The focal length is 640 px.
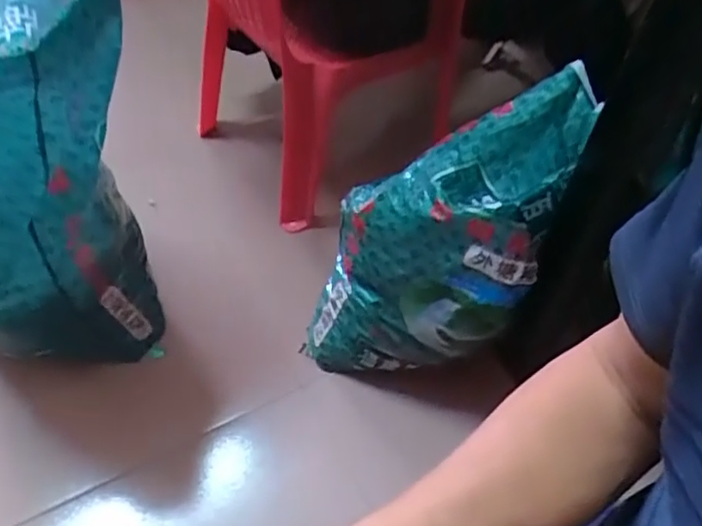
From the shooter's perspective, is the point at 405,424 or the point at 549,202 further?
the point at 405,424

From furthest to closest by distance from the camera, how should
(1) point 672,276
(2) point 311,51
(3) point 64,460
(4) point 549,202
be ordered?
(3) point 64,460 → (2) point 311,51 → (4) point 549,202 → (1) point 672,276

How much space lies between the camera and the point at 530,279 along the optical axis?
76.9cm

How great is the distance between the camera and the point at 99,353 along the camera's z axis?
0.98 meters

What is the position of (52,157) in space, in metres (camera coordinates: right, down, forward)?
(-0.332, -0.117, 0.707)

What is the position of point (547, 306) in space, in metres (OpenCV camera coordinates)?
(0.276, 0.061, 0.896)

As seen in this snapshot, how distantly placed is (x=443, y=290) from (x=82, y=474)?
77.0 centimetres

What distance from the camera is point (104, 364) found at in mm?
1013

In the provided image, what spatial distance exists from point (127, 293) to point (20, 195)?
11.03 inches

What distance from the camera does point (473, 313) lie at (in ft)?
2.65

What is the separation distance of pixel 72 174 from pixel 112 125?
57.9 cm

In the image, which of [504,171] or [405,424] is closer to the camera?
[504,171]

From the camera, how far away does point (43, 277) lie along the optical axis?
0.80 meters

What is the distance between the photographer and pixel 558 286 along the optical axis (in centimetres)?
87.0

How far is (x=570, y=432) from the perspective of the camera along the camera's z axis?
37.4 centimetres

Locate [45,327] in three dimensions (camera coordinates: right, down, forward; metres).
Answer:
(-0.417, 0.089, 0.869)

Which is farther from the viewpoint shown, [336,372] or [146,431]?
[146,431]

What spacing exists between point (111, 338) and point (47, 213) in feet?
0.89

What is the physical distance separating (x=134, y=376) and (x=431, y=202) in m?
0.59

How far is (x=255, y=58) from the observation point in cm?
122.5

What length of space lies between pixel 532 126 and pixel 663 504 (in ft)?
1.93

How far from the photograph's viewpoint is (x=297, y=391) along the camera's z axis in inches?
38.13

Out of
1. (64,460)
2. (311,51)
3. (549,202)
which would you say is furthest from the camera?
(64,460)
